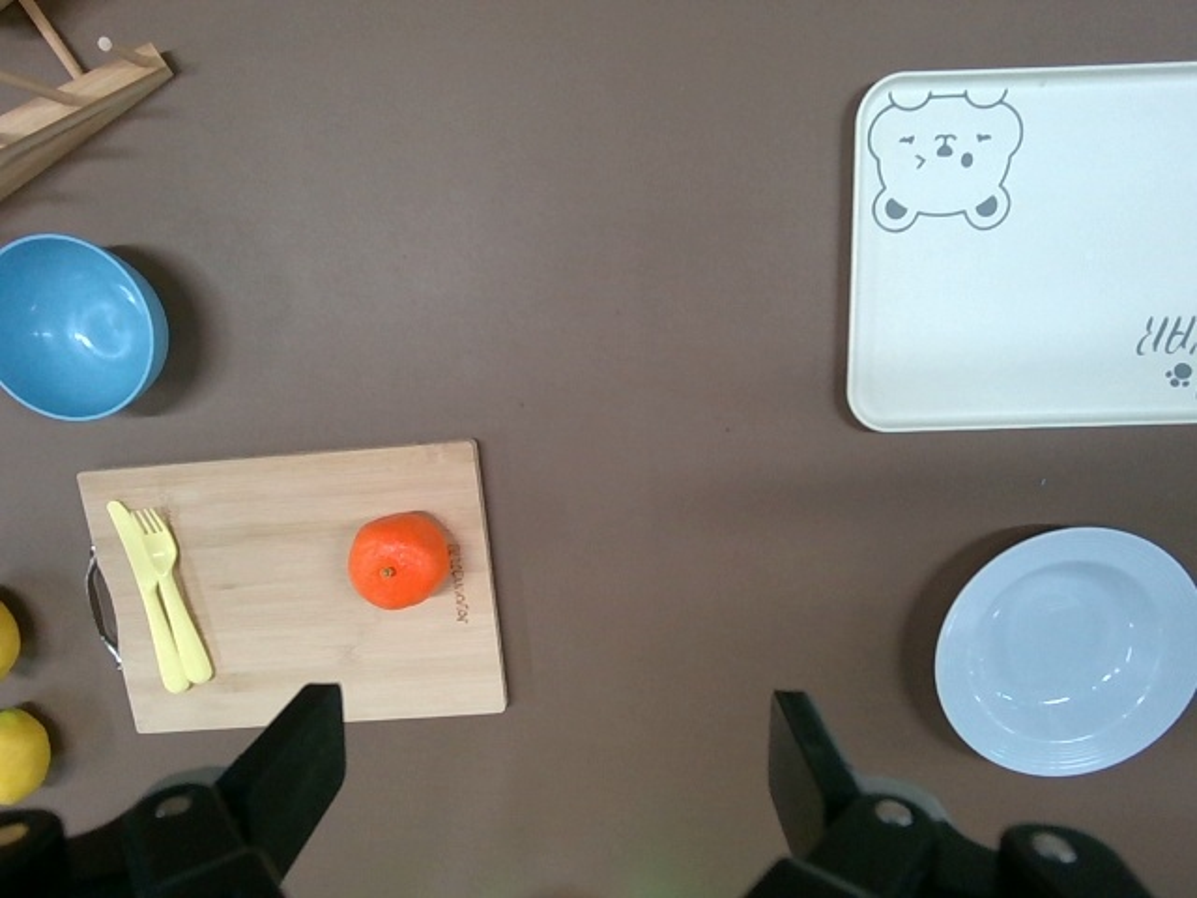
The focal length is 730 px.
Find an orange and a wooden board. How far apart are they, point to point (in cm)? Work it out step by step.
Orange: pixel (401, 550), depth ≈ 54.1 cm
Wooden board: pixel (264, 528), depth ≈ 59.7 cm
Difference across the image ≈ 13.0 cm
Depth difference = 59.7 - 54.1 = 5.6 cm
Straight-line distance = sqrt(difference across the image^2 + depth difference^2) = sqrt(13.0^2 + 5.6^2) = 14.2 cm
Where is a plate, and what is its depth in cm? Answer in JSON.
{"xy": [1067, 659], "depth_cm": 62.0}
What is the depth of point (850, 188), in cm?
55.2
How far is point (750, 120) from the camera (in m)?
0.544
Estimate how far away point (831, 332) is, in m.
0.573
